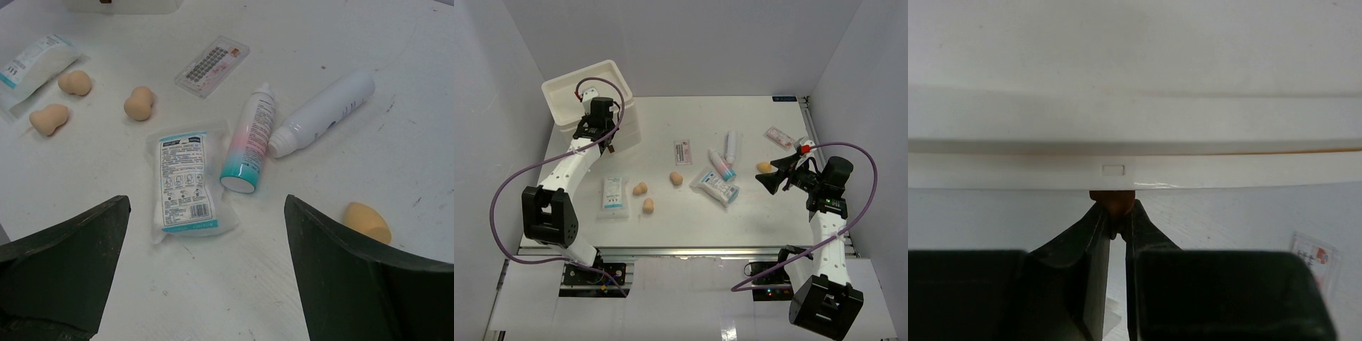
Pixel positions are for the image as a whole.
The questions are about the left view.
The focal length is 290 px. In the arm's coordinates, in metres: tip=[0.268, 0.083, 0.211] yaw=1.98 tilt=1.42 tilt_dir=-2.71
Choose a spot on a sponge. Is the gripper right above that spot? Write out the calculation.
Sponge: pixel (366, 221)
Where the gripper would land: (239, 277)
Offset right in the image ~ 0.131 m
Offset up in the image ~ 0.043 m
Image right, in the arm's axes = (cos(yaw), sin(yaw)) = (cos(1.98), sin(1.98)) = (-0.398, 0.917)
Image up, in the arm's axes = (-sin(yaw), cos(yaw)) = (-0.917, -0.398)
Move = offset right * image right + offset up * image up = 0.131 * (-0.398, 0.917) + 0.043 * (-0.917, -0.398) = (-0.092, 0.103) m
New position = tip + move = (0.268, 0.083) + (-0.092, 0.103) = (0.176, 0.186) m
Distance to move = sqrt((-0.092)**2 + 0.103**2) = 0.138 m
Lined up (within 0.02 m)? 0.138 >= 0.02, so no
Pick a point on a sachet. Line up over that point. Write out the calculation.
Sachet: pixel (183, 177)
Where the gripper would land: (239, 277)
Offset right in the image ~ -0.056 m
Offset up in the image ~ 0.102 m
Image right, in the arm's axes = (cos(yaw), sin(yaw)) = (cos(1.98), sin(1.98)) = (-0.398, 0.917)
Image up, in the arm's axes = (-sin(yaw), cos(yaw)) = (-0.917, -0.398)
Move = offset right * image right + offset up * image up = -0.056 * (-0.398, 0.917) + 0.102 * (-0.917, -0.398) = (-0.071, -0.092) m
New position = tip + move = (0.268, 0.083) + (-0.071, -0.092) = (0.197, -0.009) m
Distance to move = sqrt((-0.071)**2 + (-0.092)**2) = 0.116 m
Lined up before moving (within 0.02 m)? 0.116 >= 0.02, so no
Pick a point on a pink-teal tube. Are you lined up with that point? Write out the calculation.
Pink-teal tube: pixel (249, 140)
Where the gripper would land: (239, 277)
Offset right in the image ~ 0.021 m
Offset up in the image ~ 0.146 m
Image right, in the arm's axes = (cos(yaw), sin(yaw)) = (cos(1.98), sin(1.98)) = (-0.398, 0.917)
Image up, in the arm's axes = (-sin(yaw), cos(yaw)) = (-0.917, -0.398)
Move = offset right * image right + offset up * image up = 0.021 * (-0.398, 0.917) + 0.146 * (-0.917, -0.398) = (-0.142, -0.039) m
New position = tip + move = (0.268, 0.083) + (-0.142, -0.039) = (0.126, 0.044) m
Distance to move = sqrt((-0.142)**2 + (-0.039)**2) = 0.147 m
Lined up (within 0.02 m)? 0.147 >= 0.02, so no
